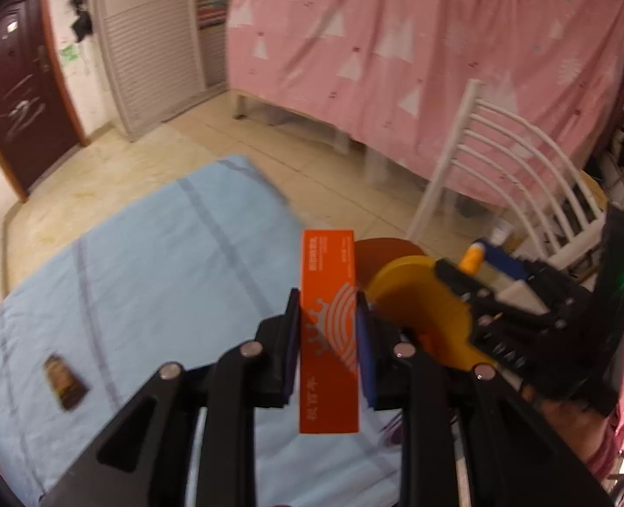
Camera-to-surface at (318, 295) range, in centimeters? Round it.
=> 11
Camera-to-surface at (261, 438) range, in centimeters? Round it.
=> 15
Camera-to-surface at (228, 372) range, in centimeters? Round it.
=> 7
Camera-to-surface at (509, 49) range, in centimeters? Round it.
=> 60
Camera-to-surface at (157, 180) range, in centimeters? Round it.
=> 137
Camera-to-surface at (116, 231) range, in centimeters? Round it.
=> 25
